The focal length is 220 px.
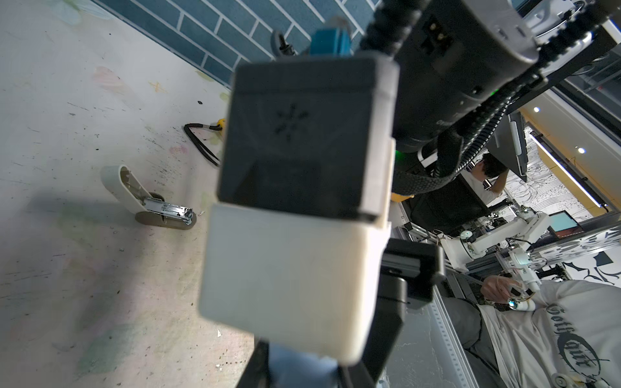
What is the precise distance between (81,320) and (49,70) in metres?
0.292

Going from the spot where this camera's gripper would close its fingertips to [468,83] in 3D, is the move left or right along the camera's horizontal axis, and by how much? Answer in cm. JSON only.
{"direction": "right", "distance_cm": 6.9}

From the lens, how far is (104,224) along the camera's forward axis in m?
0.235

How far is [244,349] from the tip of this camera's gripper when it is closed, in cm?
21.3

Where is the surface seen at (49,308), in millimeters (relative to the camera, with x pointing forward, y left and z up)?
(183, 214, -76)

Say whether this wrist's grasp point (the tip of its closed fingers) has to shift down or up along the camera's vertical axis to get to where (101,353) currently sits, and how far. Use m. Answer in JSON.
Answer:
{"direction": "down", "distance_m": 0.065}

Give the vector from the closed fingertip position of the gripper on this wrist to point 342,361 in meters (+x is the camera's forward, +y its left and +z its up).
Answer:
(-0.040, -0.011, 0.017)

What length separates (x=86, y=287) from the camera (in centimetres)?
20.3

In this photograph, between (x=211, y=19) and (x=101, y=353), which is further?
(x=211, y=19)

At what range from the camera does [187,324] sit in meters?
0.241

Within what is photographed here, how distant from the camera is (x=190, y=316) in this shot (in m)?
0.246

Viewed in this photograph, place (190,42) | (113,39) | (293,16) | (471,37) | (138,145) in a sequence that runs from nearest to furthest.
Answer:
(471,37)
(138,145)
(113,39)
(293,16)
(190,42)

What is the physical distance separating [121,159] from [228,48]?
0.373m

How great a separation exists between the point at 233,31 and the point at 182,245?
455mm

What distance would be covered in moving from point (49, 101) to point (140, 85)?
0.118 meters

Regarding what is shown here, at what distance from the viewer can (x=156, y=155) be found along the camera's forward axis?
0.309m

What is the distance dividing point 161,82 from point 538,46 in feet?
1.542

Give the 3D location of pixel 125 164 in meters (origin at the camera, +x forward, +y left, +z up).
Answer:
(0.278, 0.225, 0.057)

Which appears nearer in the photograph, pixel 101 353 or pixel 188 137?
pixel 101 353

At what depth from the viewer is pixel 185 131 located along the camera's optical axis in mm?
360

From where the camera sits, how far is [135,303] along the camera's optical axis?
0.726 feet

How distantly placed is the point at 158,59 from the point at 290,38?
10.74 inches

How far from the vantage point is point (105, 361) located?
0.190 m

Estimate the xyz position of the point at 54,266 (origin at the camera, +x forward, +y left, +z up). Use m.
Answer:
(0.197, 0.224, -0.045)

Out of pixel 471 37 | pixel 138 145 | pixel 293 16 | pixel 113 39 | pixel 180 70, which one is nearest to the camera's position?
pixel 471 37

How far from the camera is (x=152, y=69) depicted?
0.378 meters
